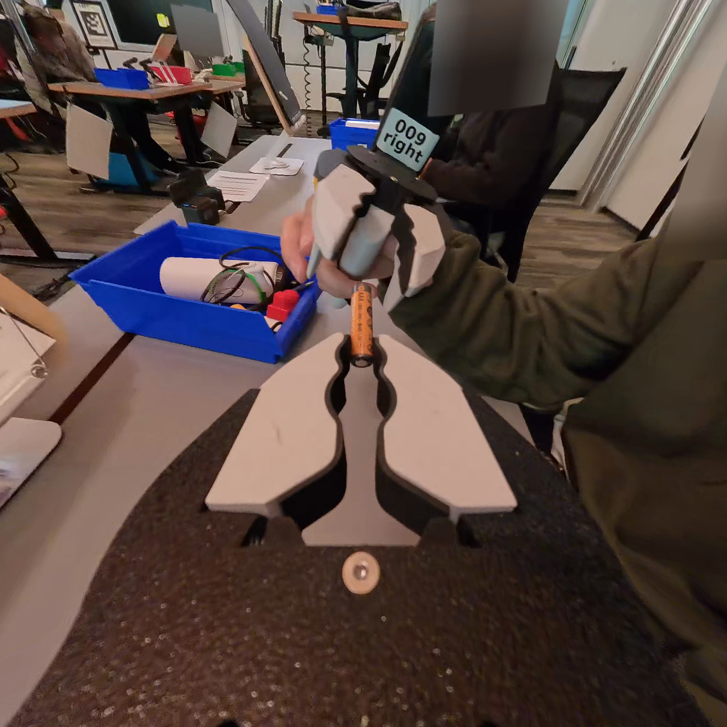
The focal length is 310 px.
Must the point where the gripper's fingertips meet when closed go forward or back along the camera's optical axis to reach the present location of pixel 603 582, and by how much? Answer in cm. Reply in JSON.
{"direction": "back", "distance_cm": 9.2}

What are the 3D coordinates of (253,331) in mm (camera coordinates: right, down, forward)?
(-146, -42, 403)

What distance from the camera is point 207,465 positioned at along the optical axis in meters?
0.071

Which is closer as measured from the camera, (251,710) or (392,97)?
(251,710)

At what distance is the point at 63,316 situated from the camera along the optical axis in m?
0.505

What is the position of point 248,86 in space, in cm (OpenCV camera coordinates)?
(-131.5, -315.4, 347.8)

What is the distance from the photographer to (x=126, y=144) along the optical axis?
252.8 centimetres

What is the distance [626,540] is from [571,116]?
3.751ft

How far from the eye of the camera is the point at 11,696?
216mm

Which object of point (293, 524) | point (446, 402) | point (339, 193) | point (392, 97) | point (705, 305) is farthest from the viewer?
point (705, 305)

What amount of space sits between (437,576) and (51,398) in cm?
53.6

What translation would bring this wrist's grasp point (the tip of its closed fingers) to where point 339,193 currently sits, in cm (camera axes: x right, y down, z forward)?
(-1.3, -8.1, 2.2)

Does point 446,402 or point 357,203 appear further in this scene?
point 357,203

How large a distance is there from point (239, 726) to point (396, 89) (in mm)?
283

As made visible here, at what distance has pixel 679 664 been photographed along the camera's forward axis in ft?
0.774

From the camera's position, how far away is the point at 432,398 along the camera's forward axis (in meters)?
0.091

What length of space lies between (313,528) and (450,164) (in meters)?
1.007

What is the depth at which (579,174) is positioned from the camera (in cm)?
337.3

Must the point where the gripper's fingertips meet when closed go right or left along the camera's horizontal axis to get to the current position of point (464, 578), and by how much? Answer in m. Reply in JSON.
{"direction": "right", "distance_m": 0.016}

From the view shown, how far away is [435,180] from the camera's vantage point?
0.925m

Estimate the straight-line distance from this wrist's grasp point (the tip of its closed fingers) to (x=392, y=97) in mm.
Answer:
183

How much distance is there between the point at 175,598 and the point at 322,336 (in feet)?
1.537

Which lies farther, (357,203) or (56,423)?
(56,423)

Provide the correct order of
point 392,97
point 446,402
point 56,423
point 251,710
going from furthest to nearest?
1. point 56,423
2. point 392,97
3. point 446,402
4. point 251,710

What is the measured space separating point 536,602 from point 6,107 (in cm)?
237.2

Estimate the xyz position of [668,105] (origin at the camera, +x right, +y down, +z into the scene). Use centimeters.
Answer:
(259.3, -219.1, 259.0)

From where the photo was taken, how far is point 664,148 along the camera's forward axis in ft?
8.571
